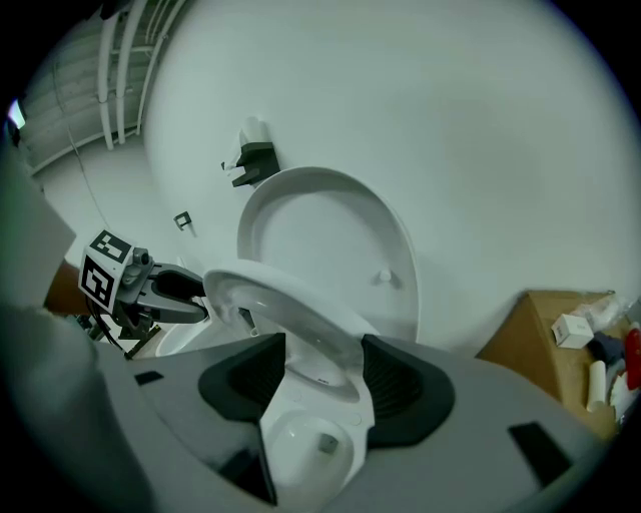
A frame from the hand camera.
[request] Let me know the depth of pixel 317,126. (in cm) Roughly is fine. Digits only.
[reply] 31
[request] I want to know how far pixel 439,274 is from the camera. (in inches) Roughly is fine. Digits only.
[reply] 14
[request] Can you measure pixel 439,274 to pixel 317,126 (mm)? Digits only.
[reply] 510
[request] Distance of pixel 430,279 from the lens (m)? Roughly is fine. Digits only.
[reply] 0.39
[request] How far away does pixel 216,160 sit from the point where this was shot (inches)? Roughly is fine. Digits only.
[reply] 20
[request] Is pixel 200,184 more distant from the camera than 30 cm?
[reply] Yep
